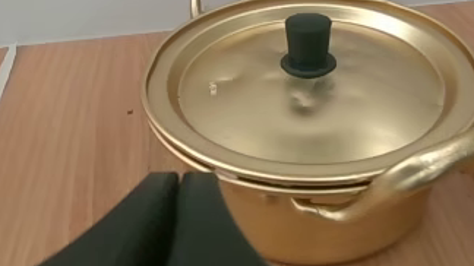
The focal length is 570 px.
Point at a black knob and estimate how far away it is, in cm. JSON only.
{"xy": [309, 60], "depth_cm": 27.6}
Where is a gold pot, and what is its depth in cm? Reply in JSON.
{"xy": [325, 104], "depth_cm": 26.0}
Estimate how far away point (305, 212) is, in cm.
23.0
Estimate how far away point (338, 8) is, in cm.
34.6
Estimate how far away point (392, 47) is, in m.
0.309
